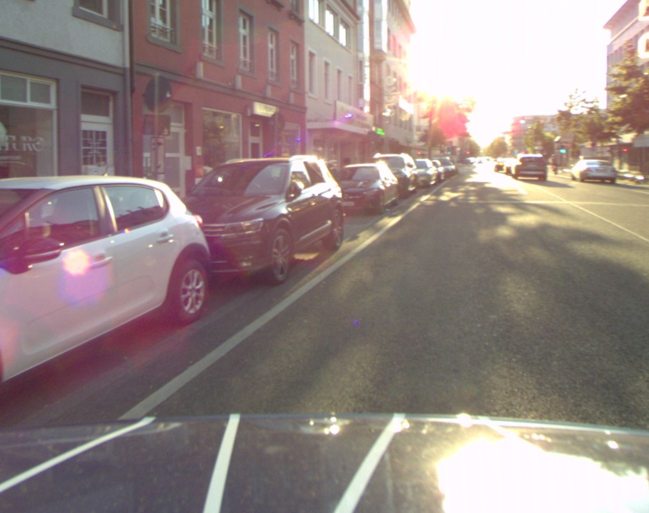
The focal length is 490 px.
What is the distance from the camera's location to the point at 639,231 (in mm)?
11818

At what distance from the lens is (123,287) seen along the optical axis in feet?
12.1

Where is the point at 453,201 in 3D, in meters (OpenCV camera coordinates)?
(4.61, -2.17, 19.39)

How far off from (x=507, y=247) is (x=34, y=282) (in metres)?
8.77

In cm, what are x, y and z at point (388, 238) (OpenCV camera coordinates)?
(127, -44, 1105)

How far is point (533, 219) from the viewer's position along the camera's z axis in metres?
13.8

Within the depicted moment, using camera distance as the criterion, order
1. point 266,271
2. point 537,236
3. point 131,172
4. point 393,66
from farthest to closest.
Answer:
1. point 393,66
2. point 537,236
3. point 131,172
4. point 266,271

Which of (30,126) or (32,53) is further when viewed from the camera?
(30,126)

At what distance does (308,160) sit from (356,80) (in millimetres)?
10114

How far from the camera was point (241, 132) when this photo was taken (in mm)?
14948

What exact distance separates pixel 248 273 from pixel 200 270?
2.81 ft

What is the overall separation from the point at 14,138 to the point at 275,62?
11.2 m

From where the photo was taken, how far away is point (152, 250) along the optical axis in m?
4.08

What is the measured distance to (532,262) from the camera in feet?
28.3

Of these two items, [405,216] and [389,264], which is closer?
[389,264]

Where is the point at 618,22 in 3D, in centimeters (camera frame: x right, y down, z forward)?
(3059, -2507, 5499)

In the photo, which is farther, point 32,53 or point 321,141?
point 321,141

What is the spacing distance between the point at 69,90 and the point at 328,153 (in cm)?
1708

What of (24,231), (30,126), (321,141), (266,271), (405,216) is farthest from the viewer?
(321,141)

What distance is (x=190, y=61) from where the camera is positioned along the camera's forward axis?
38.3 feet

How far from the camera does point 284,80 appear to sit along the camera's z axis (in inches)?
708

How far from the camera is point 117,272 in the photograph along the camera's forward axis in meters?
3.62

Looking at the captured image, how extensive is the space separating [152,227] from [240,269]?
72.7 inches
